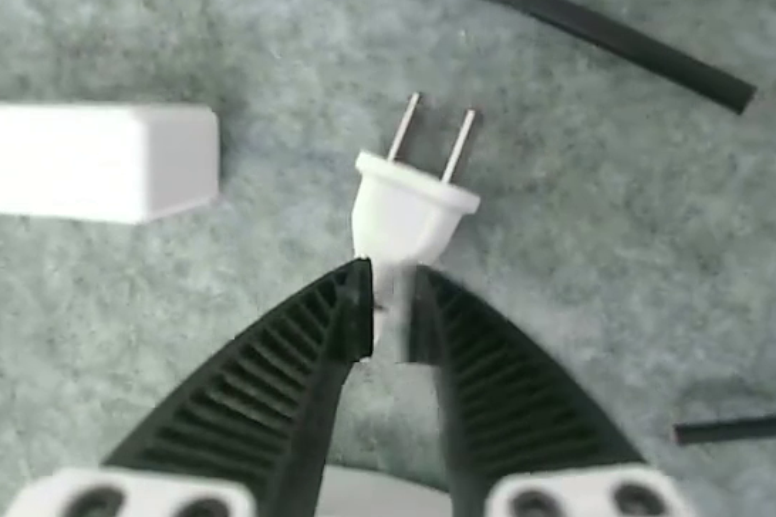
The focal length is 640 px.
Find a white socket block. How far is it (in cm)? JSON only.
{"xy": [91, 161], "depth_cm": 11.5}
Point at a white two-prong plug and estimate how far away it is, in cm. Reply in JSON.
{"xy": [414, 206], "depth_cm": 12.3}
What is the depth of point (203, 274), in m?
0.146
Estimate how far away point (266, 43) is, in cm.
13.7
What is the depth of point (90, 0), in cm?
14.3
